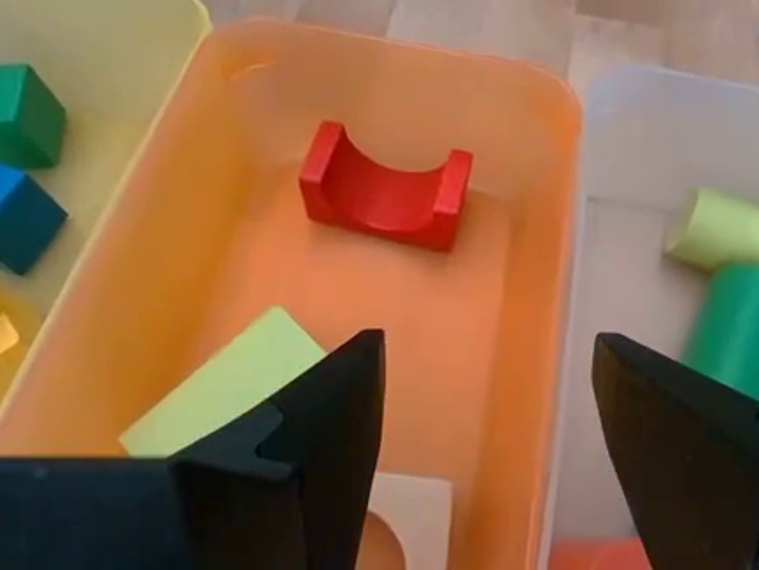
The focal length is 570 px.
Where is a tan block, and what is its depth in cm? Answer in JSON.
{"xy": [405, 518], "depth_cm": 15.9}
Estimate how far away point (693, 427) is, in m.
0.072
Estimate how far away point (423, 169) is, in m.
0.237
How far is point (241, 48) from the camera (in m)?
0.199
